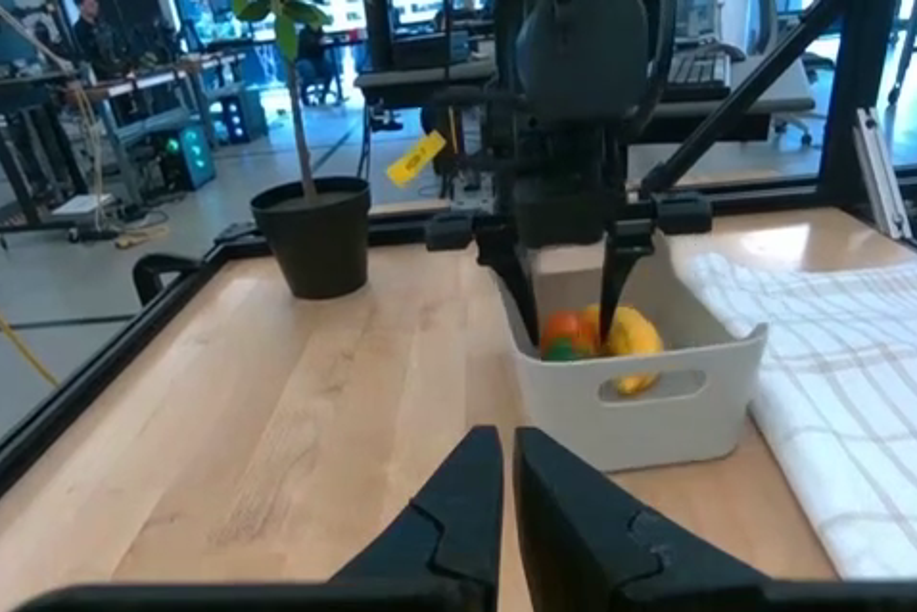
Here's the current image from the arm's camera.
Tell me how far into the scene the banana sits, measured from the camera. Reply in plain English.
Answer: Its depth is about 40.3 centimetres.
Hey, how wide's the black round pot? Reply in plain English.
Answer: 9.6 centimetres wide.
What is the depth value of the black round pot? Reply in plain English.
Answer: About 58.7 centimetres.
